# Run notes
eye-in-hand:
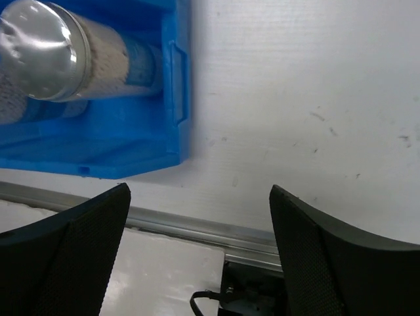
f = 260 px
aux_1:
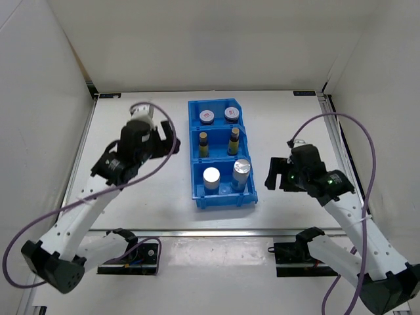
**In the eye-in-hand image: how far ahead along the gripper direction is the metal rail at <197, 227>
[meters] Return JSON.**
{"answer_m": 0.065}

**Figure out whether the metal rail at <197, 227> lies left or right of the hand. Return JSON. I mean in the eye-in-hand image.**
{"answer": "left"}

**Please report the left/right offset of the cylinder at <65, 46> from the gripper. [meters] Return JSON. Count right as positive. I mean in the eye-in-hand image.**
{"right_m": -0.078}

